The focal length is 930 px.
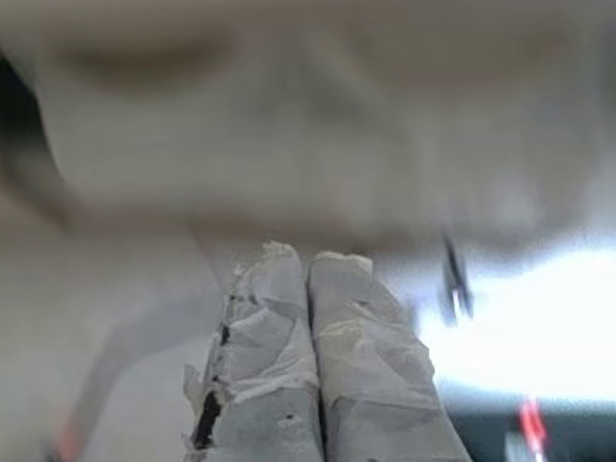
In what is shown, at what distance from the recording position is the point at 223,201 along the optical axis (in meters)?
0.892

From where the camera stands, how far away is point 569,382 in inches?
40.54

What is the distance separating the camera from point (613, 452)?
104.2 cm

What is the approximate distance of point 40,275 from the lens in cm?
123.6

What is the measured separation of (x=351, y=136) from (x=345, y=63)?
6.0 cm

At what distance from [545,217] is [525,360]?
16.4 cm

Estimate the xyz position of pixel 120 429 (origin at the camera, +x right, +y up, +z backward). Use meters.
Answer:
(-0.256, -0.271, -1.230)

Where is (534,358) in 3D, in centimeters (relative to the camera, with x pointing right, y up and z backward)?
(24.5, -14.2, -102.8)

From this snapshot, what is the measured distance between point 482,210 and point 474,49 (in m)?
0.198

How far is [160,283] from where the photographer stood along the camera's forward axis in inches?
49.15

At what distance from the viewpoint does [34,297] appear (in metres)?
1.233

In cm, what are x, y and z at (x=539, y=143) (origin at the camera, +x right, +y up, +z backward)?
(20.0, 7.4, -84.4)

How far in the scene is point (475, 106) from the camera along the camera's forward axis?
0.810 metres

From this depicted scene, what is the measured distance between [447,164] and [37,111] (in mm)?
361

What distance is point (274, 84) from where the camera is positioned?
0.800 metres

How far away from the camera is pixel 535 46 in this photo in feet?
2.660

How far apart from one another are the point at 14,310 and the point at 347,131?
62.7cm
